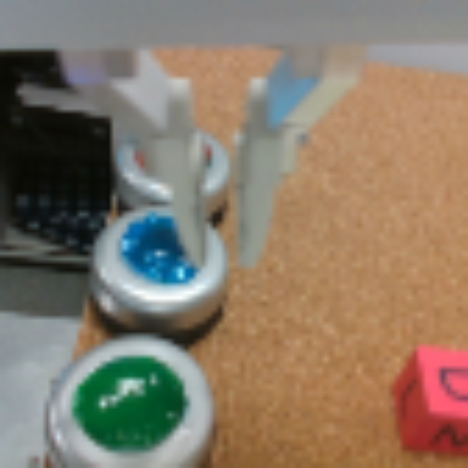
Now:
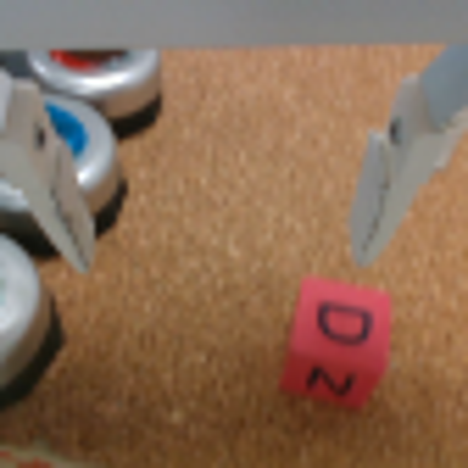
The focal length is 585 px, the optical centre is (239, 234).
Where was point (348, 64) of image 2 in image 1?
[366, 153]
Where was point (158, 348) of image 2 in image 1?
[294, 424]
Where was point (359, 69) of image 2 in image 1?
[376, 157]
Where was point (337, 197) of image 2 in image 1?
[395, 272]
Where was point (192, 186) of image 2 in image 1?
[275, 273]
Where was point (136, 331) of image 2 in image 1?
[271, 410]
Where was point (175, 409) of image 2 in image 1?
out of view
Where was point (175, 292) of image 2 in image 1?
[292, 371]
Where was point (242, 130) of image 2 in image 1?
[300, 219]
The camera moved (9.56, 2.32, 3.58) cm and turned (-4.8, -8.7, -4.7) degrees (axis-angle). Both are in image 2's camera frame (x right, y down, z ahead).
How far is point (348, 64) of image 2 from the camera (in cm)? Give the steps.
Same point in image 1: (366, 153)
Lens distortion: small
Without the rotation = (366, 153) rotated by (4.8, 8.7, 4.7) degrees = (474, 112)
Disparity in x = 474 - 348 = 126 px
Pixels from centre = 474 - 239 = 235 px
Depth = (focal length × move right - pixels from centre × move ahead) / disparity = (585 × 9.56 - 235 × 3.58) / 126 = (5592.6 - 841.3) / 126 = 4751.3 / 126 = 37.7 cm
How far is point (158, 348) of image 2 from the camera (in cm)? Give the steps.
Same point in image 1: (294, 424)
Lens distortion: small
Without the rotation = (294, 424) rotated by (4.8, 8.7, 4.7) degrees = (369, 382)
Disparity in x = 369 - 158 = 211 px
Pixels from centre = 369 - 239 = 130 px
Depth = (focal length × move right - pixels from centre × move ahead) / disparity = (585 × 9.56 - 130 × 3.58) / 211 = (5592.6 - 465.4) / 211 = 5127.2 / 211 = 24.3 cm
